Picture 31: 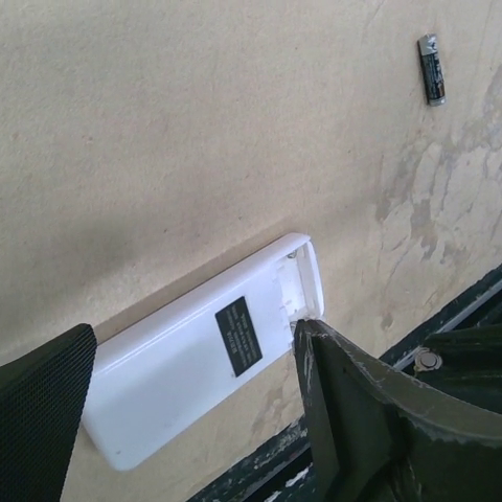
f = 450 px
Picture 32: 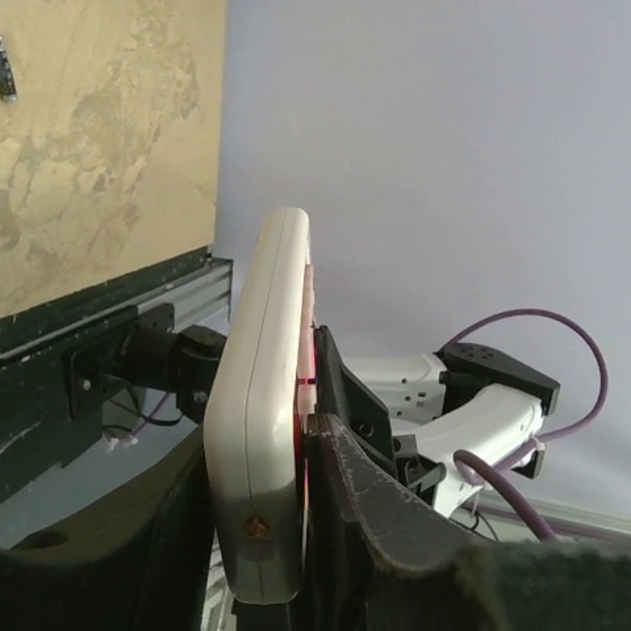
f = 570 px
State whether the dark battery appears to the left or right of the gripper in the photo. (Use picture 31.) Right
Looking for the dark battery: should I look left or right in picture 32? Left
